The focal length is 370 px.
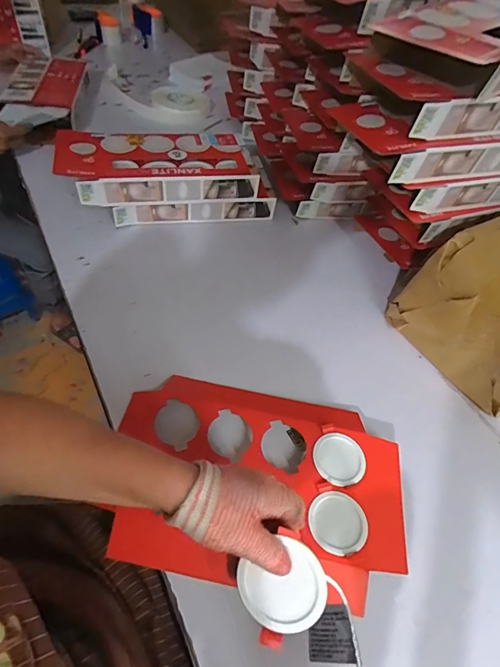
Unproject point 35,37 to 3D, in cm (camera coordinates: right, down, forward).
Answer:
(-87.6, -120.6, 149.8)

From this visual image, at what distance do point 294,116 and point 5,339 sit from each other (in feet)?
4.632

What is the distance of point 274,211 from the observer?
87.3 cm

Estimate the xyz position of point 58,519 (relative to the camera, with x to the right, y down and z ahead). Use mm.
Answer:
(-256, 247, 493)

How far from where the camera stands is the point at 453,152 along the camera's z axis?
572 mm

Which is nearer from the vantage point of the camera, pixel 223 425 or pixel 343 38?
pixel 223 425

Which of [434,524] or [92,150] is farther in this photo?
[92,150]

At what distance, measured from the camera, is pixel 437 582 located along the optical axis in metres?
0.477

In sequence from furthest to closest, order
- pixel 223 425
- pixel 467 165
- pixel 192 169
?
pixel 192 169 → pixel 467 165 → pixel 223 425

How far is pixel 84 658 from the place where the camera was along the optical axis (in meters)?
0.306

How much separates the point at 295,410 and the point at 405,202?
16.92 inches

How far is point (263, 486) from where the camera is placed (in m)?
0.314

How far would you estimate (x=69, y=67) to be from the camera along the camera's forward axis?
117.5 cm

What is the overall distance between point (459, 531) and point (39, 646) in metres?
0.509

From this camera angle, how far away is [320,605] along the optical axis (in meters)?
0.300

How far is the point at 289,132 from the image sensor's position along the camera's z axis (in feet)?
2.856

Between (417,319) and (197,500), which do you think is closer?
(197,500)

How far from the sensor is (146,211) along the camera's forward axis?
78.8 centimetres

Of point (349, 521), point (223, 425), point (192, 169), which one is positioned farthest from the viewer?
point (192, 169)

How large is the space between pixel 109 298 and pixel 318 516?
20.21 inches

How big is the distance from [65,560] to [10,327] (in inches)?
54.56

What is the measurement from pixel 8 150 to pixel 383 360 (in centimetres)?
102.1

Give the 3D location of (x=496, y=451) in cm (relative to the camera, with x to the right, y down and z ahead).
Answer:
(38.9, 18.6, 59.9)
